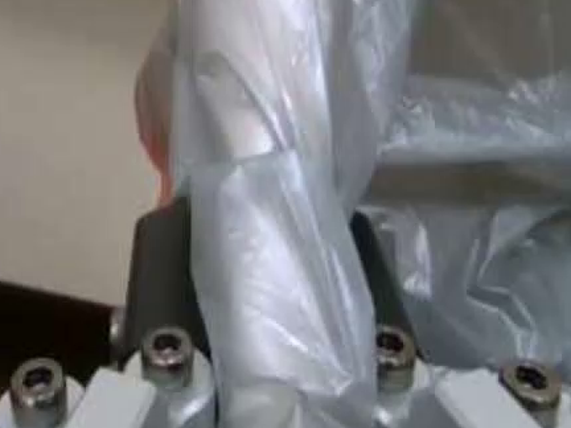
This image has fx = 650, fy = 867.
Give an estimate of the distance between the spot at (102, 86) and the spot at (48, 275). I need it in inches. Round it. Write numbers in words.
three inches
Give an estimate of the distance between the spot at (11, 252) and the spot at (13, 349). I need it in inches. Round it. Write numbers in words.
thirteen inches
what depth is the spot at (11, 252) at
I need it in inches. Round it. Write numbers in words.
twelve inches
Next: the spot at (13, 349) or the spot at (89, 126), which is closer to the camera?
the spot at (89, 126)
